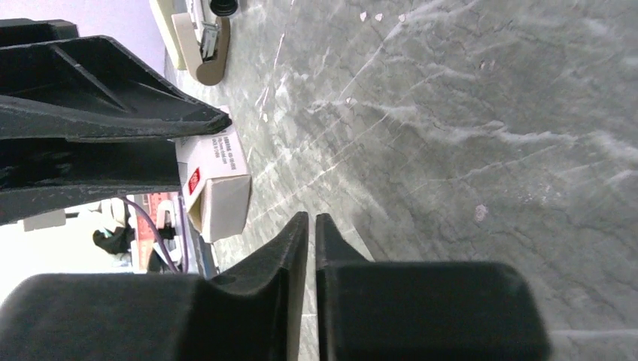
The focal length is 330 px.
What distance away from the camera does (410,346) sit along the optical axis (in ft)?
0.094

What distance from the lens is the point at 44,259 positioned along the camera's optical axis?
2832 mm

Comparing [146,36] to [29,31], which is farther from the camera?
[146,36]

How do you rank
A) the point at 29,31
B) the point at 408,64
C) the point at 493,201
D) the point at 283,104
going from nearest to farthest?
1. the point at 493,201
2. the point at 408,64
3. the point at 29,31
4. the point at 283,104

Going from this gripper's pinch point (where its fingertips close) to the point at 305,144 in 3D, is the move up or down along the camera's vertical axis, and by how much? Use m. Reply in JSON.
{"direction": "up", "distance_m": 0.039}

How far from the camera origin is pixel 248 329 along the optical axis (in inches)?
2.05

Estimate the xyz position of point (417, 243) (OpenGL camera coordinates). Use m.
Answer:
(0.034, -0.024, -0.121)

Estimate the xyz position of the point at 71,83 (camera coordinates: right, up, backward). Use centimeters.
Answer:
(-11.1, 4.2, -14.1)

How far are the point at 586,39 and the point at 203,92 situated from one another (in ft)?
1.374

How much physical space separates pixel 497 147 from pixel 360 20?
83mm

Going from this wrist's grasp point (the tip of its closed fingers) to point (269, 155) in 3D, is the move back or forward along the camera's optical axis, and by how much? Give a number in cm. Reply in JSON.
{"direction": "forward", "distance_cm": 9.1}

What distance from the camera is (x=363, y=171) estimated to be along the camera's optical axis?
145 mm

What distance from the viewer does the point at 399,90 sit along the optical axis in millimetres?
123

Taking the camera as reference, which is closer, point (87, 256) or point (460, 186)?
point (460, 186)

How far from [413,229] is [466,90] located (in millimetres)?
52

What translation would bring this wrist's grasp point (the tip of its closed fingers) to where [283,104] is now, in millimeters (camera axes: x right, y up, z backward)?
(-21, 67, -64)

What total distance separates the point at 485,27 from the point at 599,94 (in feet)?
0.116

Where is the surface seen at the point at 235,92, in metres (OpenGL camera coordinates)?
(-0.082, 0.079, -0.301)

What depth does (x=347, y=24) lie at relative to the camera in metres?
0.147

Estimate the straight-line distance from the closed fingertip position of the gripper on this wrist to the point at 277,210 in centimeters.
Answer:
9.0

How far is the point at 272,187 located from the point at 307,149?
0.205 ft

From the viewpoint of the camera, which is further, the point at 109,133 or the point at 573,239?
the point at 109,133

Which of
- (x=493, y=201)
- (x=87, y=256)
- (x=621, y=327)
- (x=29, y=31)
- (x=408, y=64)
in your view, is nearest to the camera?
(x=621, y=327)

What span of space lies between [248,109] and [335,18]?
137 millimetres

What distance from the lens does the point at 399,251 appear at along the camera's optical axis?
13.0cm

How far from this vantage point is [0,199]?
0.128 m

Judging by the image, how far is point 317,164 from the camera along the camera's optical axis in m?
0.181
